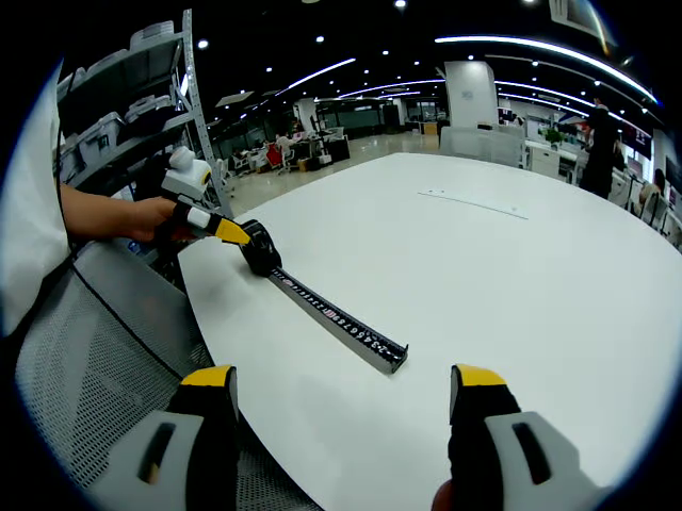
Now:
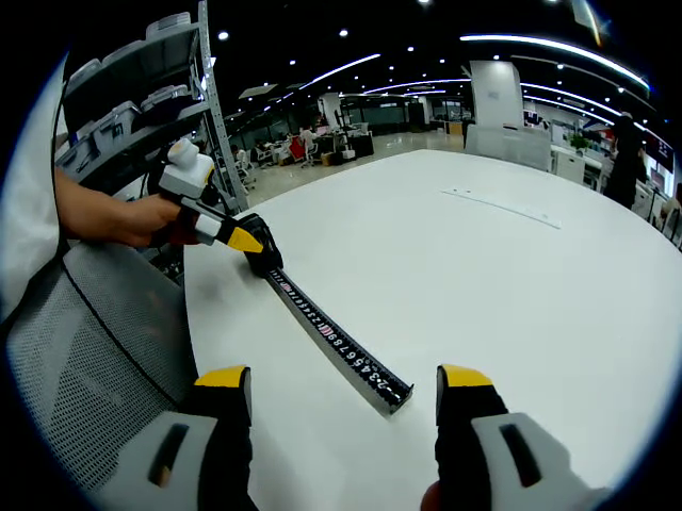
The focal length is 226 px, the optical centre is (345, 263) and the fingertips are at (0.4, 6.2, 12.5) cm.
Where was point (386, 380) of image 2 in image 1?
[386, 346]
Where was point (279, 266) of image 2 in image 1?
[279, 265]
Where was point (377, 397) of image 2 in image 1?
[380, 360]
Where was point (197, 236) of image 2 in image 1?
[192, 230]
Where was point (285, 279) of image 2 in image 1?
[286, 276]
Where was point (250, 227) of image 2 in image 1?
[252, 231]
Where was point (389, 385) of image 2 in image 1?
[388, 350]
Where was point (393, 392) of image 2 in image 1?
[392, 354]
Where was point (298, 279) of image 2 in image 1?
[298, 276]
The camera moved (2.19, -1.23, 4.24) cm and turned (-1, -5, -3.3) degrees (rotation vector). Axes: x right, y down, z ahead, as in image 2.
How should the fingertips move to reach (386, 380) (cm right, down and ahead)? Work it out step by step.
In image 1: (386, 346)
Lens distortion: too large to triangulate
Depth: about 15.8 cm
Right of the camera: about 3.2 cm
Down from the camera: about 9.2 cm
From the fingertips = (right, down, depth) - fingertips = (3.2, 9.2, 15.8) - (0.4, 6.2, 12.5) = (2.8, 3.0, 3.3) cm
Is that point where the fingertips would close? no
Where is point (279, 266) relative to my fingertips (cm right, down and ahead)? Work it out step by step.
In image 1: (279, 265)
Lens distortion: small
With the camera's turn undone = (279, 265) rotated by (1, 5, 3.3) degrees = (300, 258)
Disparity in x = 300 - 279 = 21 px
Pixels from centre = 300 - 345 = -45 px
Depth = (focal length * move right - pixels from centre * move ahead) / disparity = (226 * 2.19 - (-45) * 4.24) / 21 = (494.94 - (-190.8)) / 21 = 685.74 / 21 = 32.7 cm
Right of the camera: about -9.8 cm
Down from the camera: about 0.5 cm
From the fingertips = (right, down, depth) - fingertips = (-9.8, 0.5, 32.7) - (0.4, 6.2, 12.5) = (-10.2, -5.7, 20.2) cm
Is that point where the fingertips would close? no
